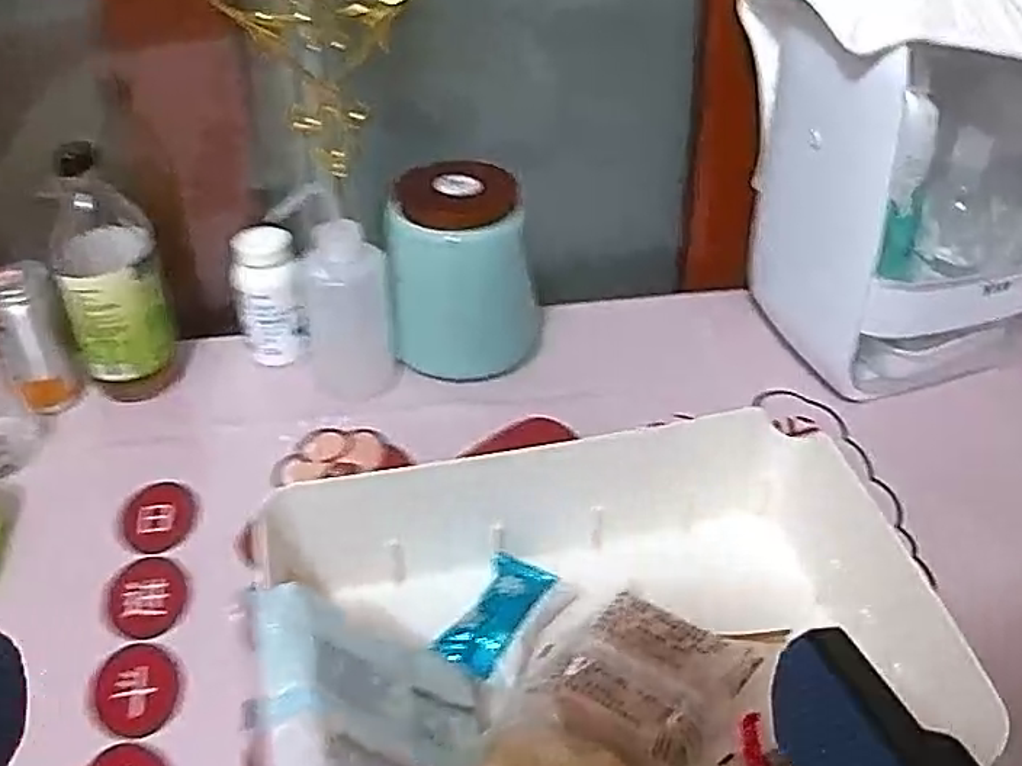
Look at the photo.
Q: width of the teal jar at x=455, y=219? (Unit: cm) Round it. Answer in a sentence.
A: The breadth of the teal jar at x=455, y=219 is about 9 cm.
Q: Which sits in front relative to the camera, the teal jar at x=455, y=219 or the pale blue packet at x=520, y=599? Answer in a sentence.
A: From the camera's viewpoint, the closer of the teal jar at x=455, y=219 and the pale blue packet at x=520, y=599 is the pale blue packet.
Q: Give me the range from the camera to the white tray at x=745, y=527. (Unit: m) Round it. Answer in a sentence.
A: Seen from the camera, the white tray at x=745, y=527 lies at a depth of 0.52 m.
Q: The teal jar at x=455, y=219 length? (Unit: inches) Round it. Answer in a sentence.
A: Judging from the image, the teal jar at x=455, y=219 is about 6 in long.
